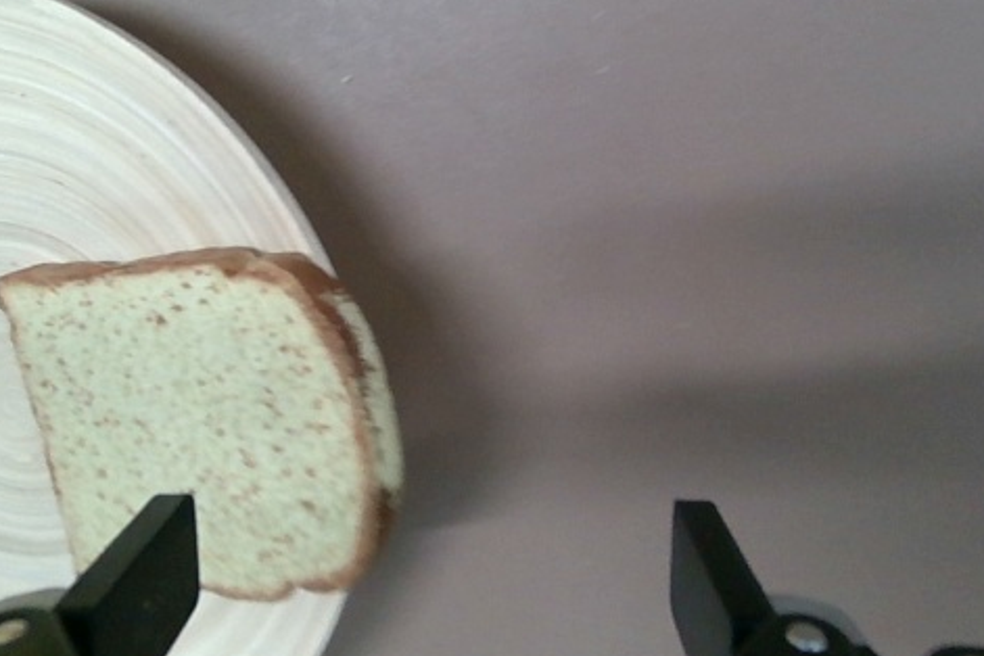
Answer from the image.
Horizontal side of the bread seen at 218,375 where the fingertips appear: right
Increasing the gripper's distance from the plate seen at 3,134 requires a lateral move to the right.
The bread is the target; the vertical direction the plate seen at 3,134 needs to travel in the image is down.
